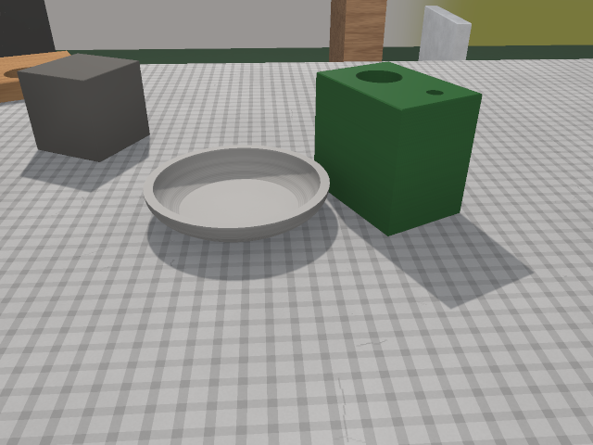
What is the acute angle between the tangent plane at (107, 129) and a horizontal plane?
around 90 deg
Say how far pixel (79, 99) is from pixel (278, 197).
around 13 cm
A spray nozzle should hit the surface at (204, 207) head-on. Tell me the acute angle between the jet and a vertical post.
around 0 deg
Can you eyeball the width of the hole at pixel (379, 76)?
around 2 cm
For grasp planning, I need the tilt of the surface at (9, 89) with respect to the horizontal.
around 90 deg
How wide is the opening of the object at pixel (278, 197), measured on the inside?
around 8 cm
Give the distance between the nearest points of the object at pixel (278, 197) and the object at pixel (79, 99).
around 6 cm
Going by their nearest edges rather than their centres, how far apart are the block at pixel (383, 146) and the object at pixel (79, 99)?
around 13 cm
